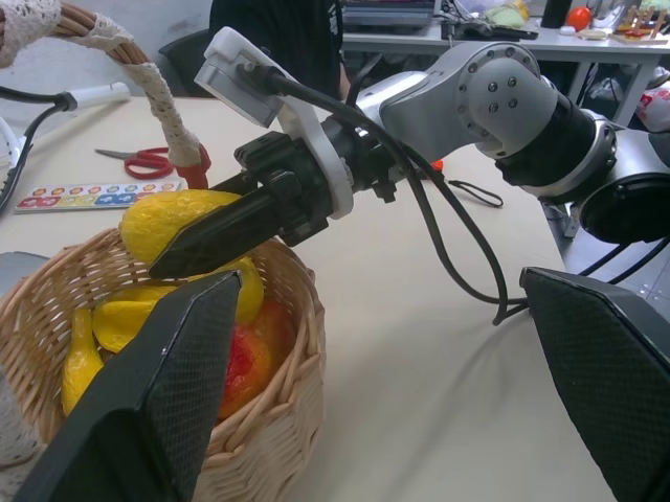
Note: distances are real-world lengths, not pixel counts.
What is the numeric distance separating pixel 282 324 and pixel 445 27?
121.7 centimetres

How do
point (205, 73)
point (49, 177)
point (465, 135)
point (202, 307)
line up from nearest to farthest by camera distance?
point (202, 307)
point (205, 73)
point (465, 135)
point (49, 177)

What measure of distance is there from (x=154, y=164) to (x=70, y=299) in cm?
37.0

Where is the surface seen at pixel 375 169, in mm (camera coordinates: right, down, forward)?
(25, -47, 239)

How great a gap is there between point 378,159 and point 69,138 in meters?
0.657

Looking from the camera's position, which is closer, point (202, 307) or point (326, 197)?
point (202, 307)

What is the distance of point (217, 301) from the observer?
8.6cm

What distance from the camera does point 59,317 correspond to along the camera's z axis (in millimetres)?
280

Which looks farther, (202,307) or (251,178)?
(251,178)

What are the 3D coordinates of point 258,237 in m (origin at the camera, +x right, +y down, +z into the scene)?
(-0.038, -0.007, 0.215)

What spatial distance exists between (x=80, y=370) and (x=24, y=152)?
1.615 feet

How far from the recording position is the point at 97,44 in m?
0.180

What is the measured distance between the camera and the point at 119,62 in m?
0.193

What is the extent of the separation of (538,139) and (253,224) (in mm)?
182

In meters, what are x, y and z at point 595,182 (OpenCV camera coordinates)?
(0.174, -0.046, 0.270)

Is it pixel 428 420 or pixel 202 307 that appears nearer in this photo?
pixel 202 307

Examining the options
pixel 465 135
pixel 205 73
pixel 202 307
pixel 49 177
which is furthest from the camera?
pixel 49 177

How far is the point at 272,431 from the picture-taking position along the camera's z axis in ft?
0.629

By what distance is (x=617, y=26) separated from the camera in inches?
44.81

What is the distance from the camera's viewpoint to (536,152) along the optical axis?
10.21 inches

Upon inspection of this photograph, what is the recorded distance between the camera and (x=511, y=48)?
0.767ft

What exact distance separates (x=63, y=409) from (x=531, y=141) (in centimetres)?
34.4

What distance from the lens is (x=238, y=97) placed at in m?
0.194
